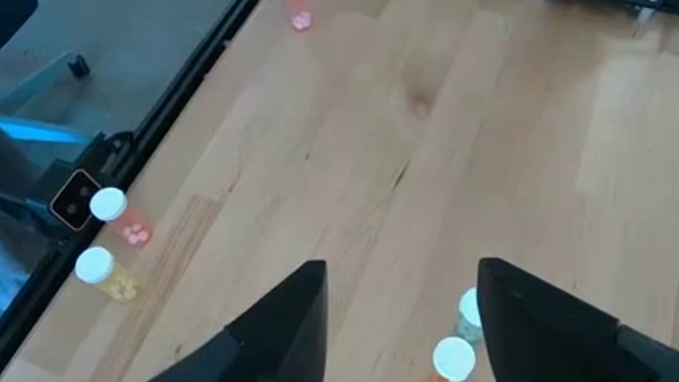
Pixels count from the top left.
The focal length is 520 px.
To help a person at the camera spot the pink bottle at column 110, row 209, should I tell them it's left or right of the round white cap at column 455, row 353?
Left
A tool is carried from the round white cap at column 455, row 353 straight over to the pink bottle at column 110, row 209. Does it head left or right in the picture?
Left
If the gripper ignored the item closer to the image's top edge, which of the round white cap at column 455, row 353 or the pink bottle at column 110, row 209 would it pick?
The round white cap
